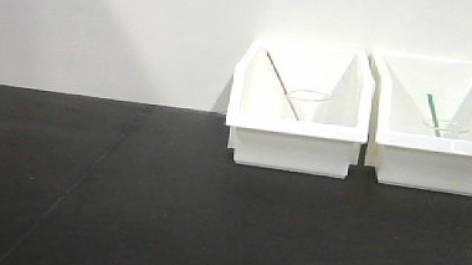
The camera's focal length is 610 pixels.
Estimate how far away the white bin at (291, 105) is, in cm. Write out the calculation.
Real size ≈ 15.1 cm
Edge pixels: (230, 97), (369, 116)
Size in pixels = sqrt((369 - 230)^2 + (116 - 97)^2) = 140 px
Distance from the camera = focal length * real size / size in pixels = 610 * 15.1 / 140 = 65.8 cm
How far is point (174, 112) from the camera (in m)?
0.902
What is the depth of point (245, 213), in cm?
59.1
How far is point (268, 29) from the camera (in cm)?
87.6
